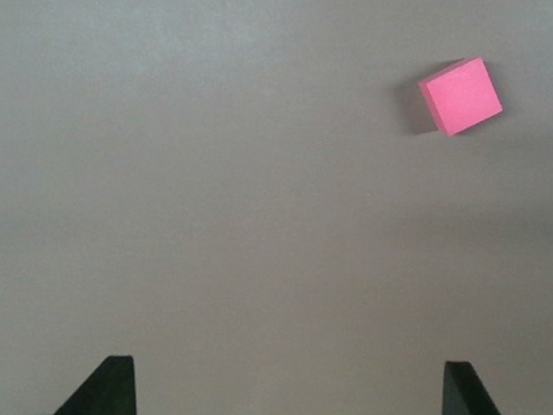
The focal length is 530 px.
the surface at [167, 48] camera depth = 59 centimeters
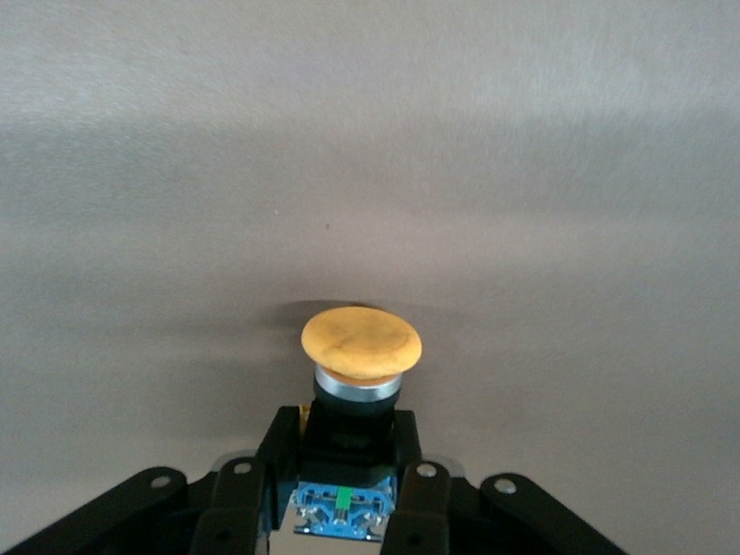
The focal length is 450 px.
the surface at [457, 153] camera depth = 15 centimeters
